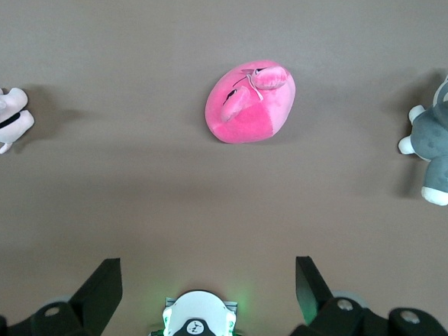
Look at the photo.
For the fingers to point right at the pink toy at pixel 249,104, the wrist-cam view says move up.
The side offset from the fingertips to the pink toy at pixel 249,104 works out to 0.051 m right.
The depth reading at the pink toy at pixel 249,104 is 0.511 m.
